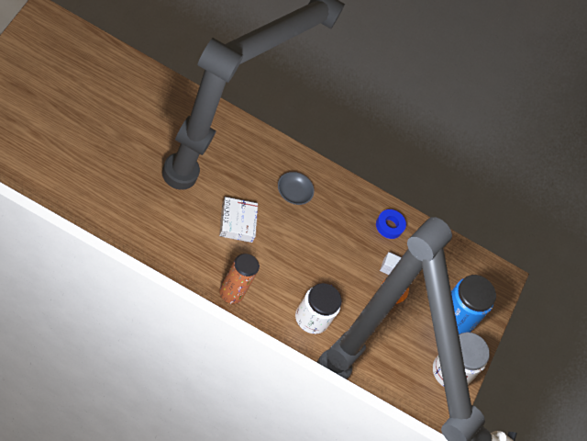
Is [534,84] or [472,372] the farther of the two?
[534,84]

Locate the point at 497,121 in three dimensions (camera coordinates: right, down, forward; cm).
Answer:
(64.3, -31.1, 462.3)

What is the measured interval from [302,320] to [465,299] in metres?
0.348

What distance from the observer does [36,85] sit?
10.510 feet

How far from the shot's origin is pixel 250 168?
3256 mm

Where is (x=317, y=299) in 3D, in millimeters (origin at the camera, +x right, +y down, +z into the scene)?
(50, 163, 3021)

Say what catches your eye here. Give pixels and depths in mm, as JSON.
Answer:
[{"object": "bowl", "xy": [295, 188], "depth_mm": 3258}, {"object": "block", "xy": [389, 263], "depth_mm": 3195}]

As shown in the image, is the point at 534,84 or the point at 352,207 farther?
the point at 534,84

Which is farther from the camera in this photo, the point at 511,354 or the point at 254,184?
the point at 511,354

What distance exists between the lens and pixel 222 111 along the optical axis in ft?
10.861

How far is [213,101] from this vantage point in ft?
9.333

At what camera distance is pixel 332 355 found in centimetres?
296.3

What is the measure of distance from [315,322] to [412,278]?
0.424m

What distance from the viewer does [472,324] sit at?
3149mm

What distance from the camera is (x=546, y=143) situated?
4634 mm

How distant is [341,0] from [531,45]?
0.656m

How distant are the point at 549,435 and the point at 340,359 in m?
1.351

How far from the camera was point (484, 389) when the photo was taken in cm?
412.4
